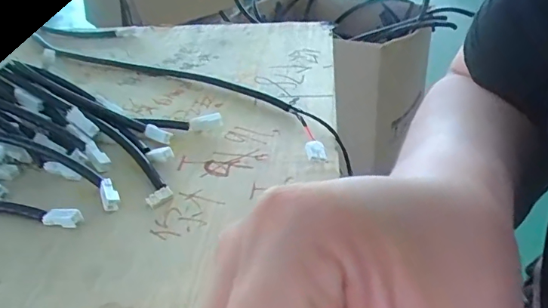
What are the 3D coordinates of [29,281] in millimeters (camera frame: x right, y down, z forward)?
(-156, 81, 304)

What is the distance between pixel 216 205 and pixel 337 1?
136.5cm

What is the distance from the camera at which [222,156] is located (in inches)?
15.93

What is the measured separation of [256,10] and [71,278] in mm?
1425

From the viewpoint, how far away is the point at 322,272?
9.6 cm

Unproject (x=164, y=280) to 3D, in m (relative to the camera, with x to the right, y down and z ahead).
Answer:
(-0.068, 0.079, 0.297)

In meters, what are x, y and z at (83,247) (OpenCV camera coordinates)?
(-0.129, 0.063, 0.322)

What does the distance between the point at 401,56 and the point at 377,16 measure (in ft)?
0.98

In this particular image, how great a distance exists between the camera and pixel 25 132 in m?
0.41

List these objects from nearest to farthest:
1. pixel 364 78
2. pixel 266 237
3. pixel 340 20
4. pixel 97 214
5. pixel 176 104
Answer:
1. pixel 266 237
2. pixel 97 214
3. pixel 176 104
4. pixel 364 78
5. pixel 340 20

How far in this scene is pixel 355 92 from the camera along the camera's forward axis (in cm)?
115.6

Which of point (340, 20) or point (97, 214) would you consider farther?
point (340, 20)

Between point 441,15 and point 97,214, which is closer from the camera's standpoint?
point 97,214

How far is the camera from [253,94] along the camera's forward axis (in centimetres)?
48.5

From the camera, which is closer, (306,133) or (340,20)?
(306,133)

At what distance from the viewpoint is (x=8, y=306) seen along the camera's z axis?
28.7 centimetres

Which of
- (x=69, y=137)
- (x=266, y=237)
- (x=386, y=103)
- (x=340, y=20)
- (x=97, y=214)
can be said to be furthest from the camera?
(x=340, y=20)

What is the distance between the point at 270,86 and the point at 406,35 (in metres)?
0.85

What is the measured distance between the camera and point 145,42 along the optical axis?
646mm

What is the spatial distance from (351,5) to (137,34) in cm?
104.5

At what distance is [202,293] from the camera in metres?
0.29

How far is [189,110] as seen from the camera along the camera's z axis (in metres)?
0.48

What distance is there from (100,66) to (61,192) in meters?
0.25
